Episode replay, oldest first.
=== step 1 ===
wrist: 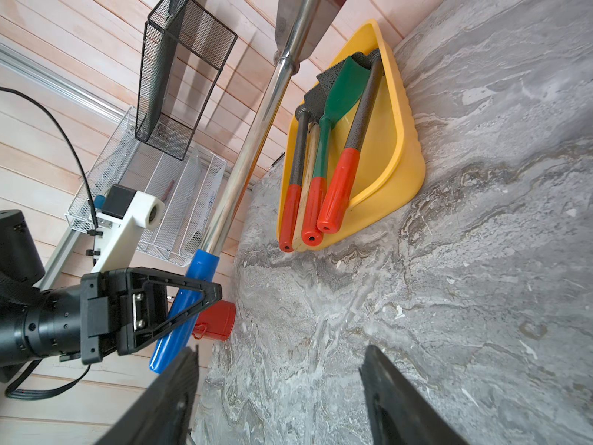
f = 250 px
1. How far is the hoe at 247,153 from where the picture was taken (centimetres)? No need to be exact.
26 cm
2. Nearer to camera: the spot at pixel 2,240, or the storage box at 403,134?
the spot at pixel 2,240
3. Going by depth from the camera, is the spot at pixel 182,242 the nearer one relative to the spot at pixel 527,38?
no
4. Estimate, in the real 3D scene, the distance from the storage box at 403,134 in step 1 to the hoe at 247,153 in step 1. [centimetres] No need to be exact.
17 cm
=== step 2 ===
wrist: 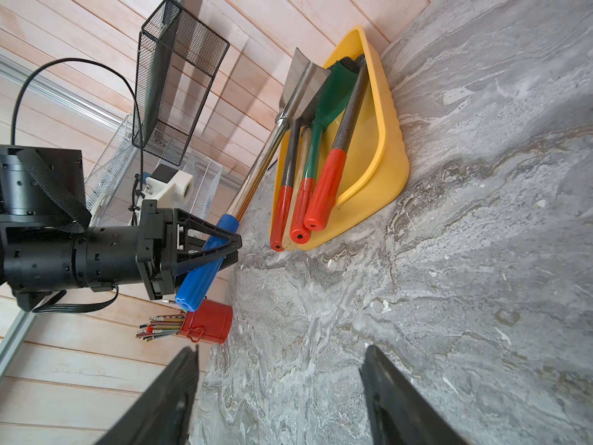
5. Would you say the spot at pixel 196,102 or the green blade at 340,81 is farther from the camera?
the spot at pixel 196,102
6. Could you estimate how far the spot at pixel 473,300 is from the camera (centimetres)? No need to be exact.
22 cm
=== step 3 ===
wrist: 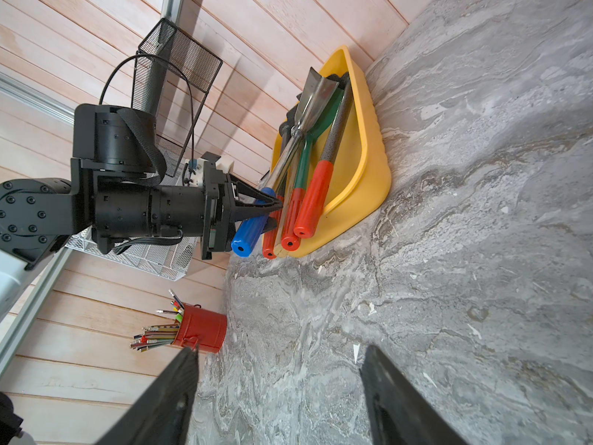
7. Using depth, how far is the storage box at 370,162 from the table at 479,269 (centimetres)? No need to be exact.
15 cm
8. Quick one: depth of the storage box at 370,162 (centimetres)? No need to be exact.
31 cm
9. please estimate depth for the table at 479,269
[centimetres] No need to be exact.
23 cm
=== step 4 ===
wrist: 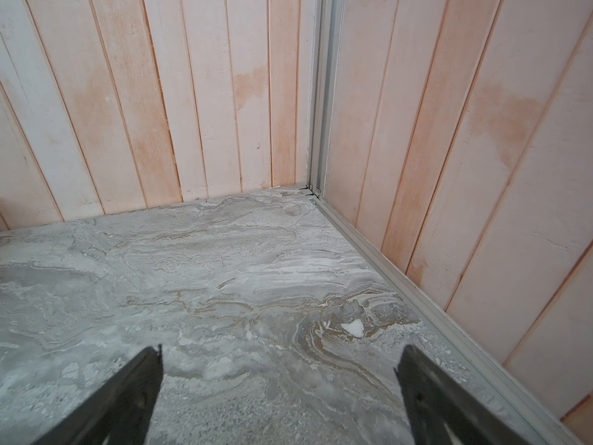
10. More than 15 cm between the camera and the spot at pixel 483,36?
yes
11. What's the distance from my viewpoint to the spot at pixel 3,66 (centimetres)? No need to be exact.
31 cm
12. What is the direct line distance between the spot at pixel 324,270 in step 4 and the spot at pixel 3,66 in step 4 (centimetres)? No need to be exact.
50 cm
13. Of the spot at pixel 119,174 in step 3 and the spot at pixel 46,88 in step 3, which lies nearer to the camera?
the spot at pixel 119,174 in step 3
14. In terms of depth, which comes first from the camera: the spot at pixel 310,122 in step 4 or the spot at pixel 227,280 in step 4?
the spot at pixel 227,280 in step 4
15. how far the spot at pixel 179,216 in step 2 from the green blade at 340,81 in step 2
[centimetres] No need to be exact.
40 cm
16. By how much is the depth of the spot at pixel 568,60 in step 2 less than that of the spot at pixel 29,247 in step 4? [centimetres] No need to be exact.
10 cm
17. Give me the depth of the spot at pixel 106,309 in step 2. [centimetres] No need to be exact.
64 cm
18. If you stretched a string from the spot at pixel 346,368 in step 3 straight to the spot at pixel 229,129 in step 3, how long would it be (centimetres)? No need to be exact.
68 cm
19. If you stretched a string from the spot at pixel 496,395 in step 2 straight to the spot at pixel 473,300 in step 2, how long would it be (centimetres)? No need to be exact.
6 cm
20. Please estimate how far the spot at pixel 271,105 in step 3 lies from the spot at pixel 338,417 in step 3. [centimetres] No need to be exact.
64 cm
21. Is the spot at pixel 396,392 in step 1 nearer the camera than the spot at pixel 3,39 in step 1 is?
yes
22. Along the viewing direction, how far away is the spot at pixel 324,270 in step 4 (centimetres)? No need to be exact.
33 cm
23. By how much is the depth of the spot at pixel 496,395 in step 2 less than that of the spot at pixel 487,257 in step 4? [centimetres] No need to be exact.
8 cm
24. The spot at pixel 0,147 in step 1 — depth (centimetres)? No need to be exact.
59 cm
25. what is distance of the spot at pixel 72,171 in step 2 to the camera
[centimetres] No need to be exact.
20 cm
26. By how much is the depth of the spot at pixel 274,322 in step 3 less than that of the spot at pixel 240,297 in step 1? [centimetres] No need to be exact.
20 cm
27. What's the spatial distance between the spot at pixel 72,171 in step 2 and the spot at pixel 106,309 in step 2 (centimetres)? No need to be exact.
60 cm
